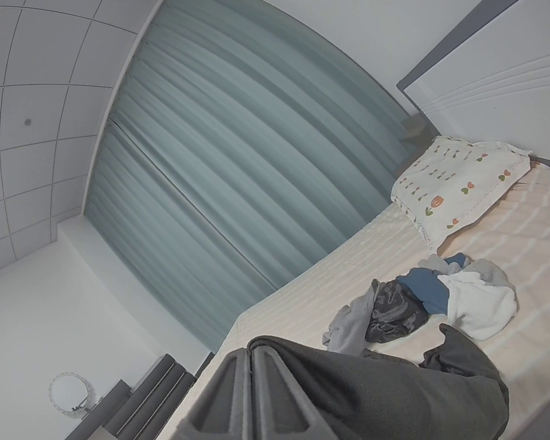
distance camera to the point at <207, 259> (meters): 2.11
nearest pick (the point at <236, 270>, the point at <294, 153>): point at <294, 153>
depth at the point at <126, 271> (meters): 2.53
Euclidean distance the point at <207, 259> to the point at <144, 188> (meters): 1.02
